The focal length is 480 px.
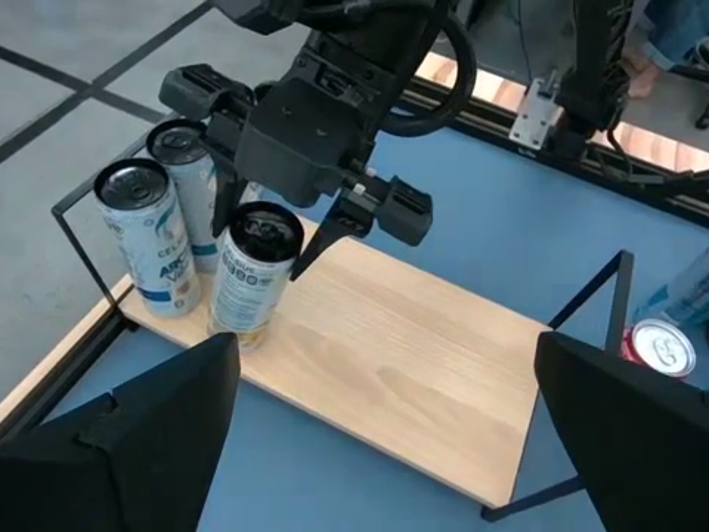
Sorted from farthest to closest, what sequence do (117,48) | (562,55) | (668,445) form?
(562,55) > (117,48) > (668,445)

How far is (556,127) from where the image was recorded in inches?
29.31

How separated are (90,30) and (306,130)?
7.829 ft

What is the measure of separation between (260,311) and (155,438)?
32.9cm

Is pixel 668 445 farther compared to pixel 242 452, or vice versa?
pixel 242 452

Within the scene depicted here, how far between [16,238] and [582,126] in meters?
1.527

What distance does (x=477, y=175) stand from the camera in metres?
0.728

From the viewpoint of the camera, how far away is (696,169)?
785 mm

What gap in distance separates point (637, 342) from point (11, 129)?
2016mm

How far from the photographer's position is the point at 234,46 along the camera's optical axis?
2.169 meters

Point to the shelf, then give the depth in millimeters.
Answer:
[414, 368], 468 millimeters

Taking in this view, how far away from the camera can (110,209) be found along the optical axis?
0.344 metres

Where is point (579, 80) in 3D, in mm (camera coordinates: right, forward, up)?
(288, 618, 238)

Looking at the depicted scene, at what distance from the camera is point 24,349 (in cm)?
120.4

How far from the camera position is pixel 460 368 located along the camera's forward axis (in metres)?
0.475

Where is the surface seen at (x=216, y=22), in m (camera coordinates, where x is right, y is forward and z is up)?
(-0.663, 2.269, 1.163)

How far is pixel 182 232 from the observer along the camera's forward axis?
39.4 centimetres

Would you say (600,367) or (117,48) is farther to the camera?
(117,48)

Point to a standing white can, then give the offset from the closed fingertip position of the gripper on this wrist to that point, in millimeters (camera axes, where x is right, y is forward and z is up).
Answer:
(254, 274), offset (-80, 238, 14)
